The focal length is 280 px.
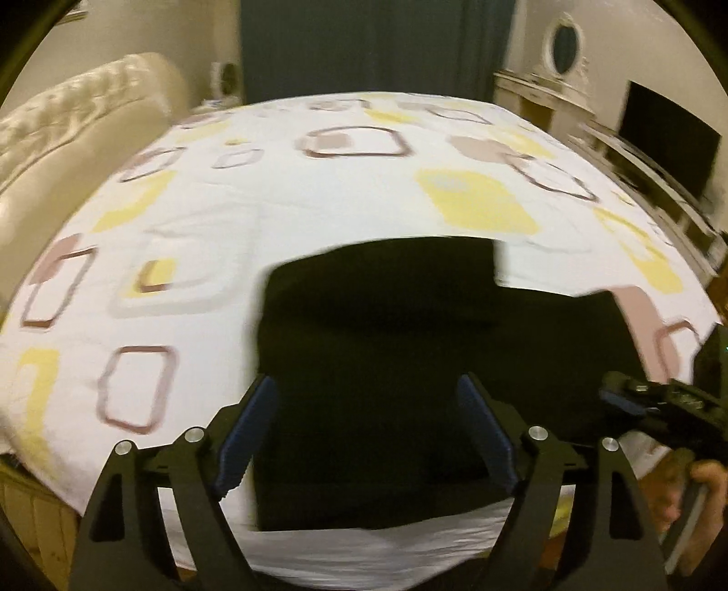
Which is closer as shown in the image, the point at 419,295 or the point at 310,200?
the point at 419,295

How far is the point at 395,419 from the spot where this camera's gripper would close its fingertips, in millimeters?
58

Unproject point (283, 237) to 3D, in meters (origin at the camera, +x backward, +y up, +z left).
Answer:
(-0.337, 0.083, 0.105)

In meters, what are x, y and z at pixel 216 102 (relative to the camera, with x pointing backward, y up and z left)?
(-1.307, 1.357, 1.005)

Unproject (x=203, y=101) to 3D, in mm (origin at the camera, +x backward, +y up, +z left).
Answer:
(-1249, 1344, 1081)

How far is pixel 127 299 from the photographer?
0.27 metres

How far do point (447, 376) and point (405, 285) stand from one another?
0.08 m

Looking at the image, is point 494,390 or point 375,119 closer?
point 494,390

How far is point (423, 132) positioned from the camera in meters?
0.65

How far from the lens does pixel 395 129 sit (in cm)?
65.1

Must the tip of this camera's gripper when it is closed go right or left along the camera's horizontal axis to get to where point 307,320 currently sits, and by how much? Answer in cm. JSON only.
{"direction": "left", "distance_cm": 4.5}

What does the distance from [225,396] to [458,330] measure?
7.91 inches

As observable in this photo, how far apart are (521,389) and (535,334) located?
0.06 meters

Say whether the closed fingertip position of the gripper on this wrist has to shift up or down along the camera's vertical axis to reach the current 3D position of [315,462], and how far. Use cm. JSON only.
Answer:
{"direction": "down", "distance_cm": 6.5}

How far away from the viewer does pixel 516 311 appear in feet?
0.76

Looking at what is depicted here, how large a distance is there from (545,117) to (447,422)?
8.533 ft

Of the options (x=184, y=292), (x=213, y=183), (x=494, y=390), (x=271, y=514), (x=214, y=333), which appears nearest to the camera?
(x=271, y=514)

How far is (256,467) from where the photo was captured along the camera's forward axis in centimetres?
15.4

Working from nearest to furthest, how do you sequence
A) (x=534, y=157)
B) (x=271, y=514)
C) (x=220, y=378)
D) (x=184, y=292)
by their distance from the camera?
(x=271, y=514) → (x=220, y=378) → (x=184, y=292) → (x=534, y=157)

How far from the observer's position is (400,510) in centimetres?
14.1

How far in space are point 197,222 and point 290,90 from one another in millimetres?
2578

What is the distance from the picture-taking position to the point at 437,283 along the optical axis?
218 millimetres

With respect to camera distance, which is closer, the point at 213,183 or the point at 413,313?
the point at 413,313

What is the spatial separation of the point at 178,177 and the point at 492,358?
28.64 inches

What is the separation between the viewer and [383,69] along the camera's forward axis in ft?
6.38

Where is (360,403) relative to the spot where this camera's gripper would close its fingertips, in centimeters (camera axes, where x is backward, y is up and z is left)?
(-4.3, -3.1, 0.3)

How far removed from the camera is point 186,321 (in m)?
0.25
